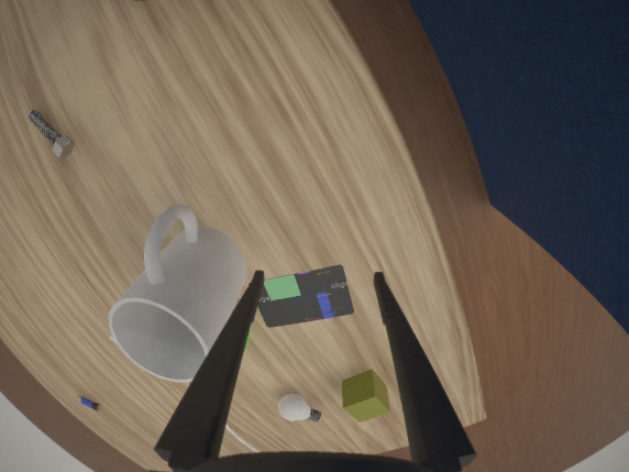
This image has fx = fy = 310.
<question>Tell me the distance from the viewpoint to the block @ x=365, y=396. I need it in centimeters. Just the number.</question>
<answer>28</answer>
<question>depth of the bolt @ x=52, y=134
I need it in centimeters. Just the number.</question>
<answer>20</answer>
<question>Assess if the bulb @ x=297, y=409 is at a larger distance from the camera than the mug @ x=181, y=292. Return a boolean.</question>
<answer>True</answer>
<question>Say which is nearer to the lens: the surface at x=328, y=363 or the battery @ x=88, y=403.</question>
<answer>surface at x=328, y=363</answer>
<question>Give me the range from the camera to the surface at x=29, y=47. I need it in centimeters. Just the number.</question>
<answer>17</answer>
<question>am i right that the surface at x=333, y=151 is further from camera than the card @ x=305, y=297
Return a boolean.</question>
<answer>False</answer>
